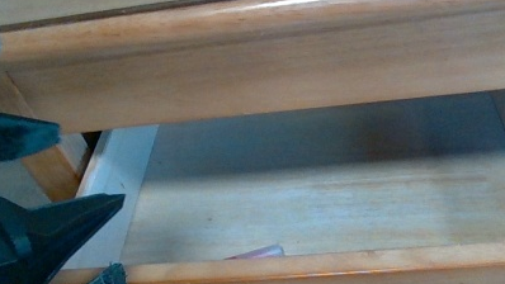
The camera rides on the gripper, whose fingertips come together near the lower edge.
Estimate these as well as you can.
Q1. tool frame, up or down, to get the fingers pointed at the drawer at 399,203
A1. Go down.

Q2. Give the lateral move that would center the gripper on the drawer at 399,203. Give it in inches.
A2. From here, 3.5 inches to the right.

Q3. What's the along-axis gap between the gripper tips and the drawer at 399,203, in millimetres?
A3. About 271 millimetres, forward only.

